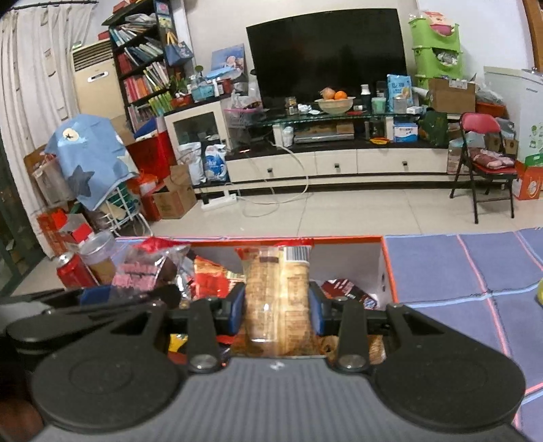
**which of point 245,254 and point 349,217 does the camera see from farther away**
point 349,217

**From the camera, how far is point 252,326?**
11 cm

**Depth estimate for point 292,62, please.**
142 cm

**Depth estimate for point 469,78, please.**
127 cm

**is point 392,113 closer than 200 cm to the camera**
yes

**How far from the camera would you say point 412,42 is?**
133 cm

